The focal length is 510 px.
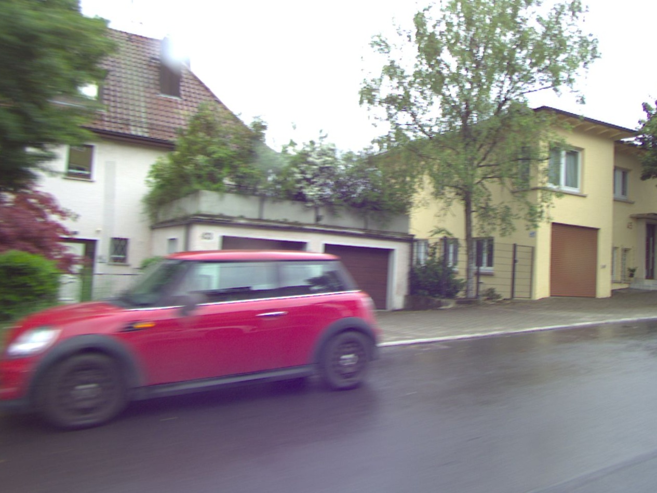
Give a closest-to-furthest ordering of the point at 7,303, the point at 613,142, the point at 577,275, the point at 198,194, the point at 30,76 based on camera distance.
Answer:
the point at 30,76, the point at 7,303, the point at 198,194, the point at 577,275, the point at 613,142

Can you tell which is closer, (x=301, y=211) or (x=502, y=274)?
(x=301, y=211)

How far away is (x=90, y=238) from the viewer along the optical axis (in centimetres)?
1711

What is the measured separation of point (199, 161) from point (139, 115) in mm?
6773

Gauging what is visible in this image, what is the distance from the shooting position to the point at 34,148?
655 centimetres

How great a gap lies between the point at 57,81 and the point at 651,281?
20.5 metres

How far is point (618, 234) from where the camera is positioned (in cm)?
1956

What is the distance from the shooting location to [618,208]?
19.6m

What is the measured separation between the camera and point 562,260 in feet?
54.8

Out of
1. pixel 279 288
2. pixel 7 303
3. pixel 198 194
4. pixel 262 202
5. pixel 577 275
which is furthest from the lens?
pixel 577 275

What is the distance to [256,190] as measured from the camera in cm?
1390

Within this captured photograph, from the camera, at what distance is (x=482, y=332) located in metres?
8.73

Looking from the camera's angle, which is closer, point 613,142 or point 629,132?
point 629,132

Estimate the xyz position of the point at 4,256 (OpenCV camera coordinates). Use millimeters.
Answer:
(-5878, 171, 9382)

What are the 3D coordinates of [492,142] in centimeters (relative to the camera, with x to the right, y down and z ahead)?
(504, -308, 1557)

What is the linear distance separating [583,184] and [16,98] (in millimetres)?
16552

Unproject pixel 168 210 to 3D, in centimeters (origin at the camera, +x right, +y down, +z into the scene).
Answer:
(-498, -108, 1597)

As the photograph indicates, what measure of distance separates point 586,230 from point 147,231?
15.2 metres

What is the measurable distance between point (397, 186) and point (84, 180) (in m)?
10.3

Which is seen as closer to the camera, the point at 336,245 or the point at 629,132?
the point at 336,245

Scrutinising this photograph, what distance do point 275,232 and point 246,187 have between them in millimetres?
1467

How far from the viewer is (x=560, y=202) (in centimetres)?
1660

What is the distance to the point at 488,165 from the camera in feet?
49.9
